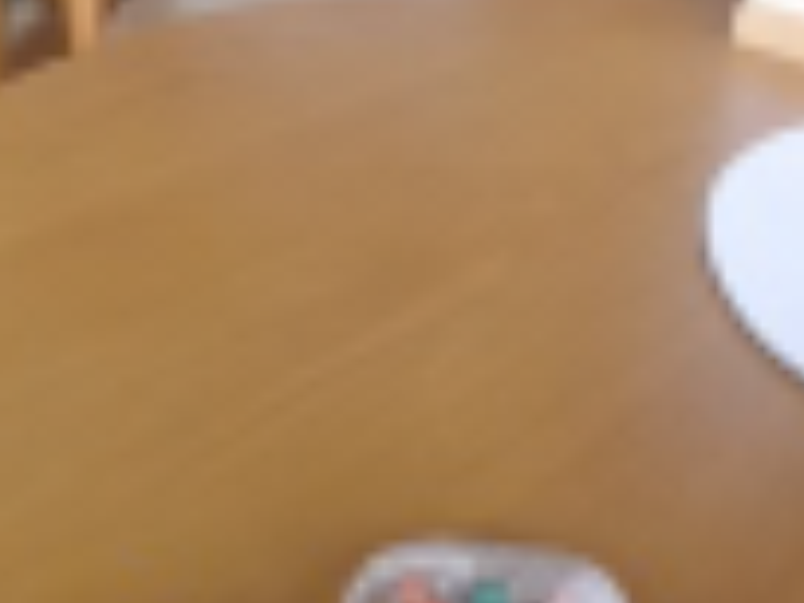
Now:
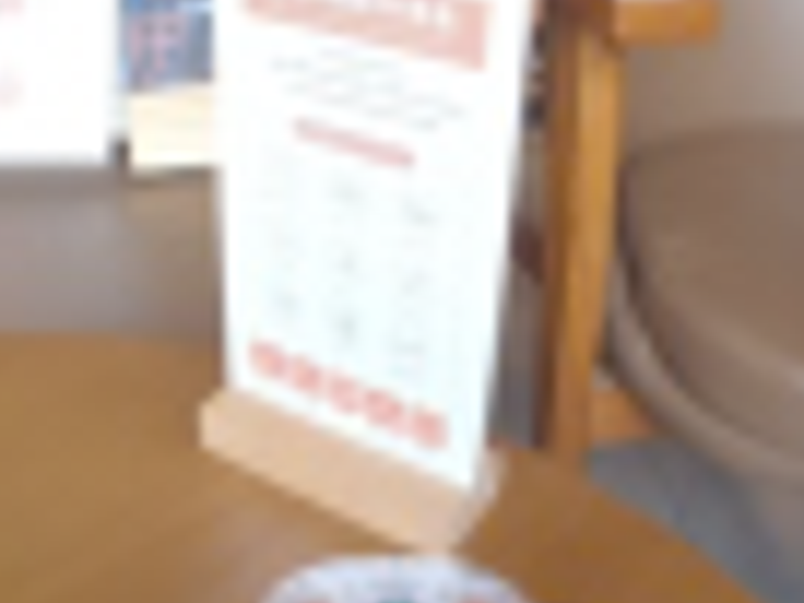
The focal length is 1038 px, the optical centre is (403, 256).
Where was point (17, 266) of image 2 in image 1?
[429, 7]
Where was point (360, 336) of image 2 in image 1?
out of view
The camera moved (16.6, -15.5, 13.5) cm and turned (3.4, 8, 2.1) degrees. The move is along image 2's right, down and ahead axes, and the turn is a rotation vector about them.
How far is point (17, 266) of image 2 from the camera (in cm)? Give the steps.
Match in image 1: (429, 7)
Lens distortion: too large to triangulate
Depth by eye ≈ 67.9 cm
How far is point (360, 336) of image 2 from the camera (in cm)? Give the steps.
Match in image 1: out of view, so can't triangulate
Depth by eye ≈ 34.5 cm
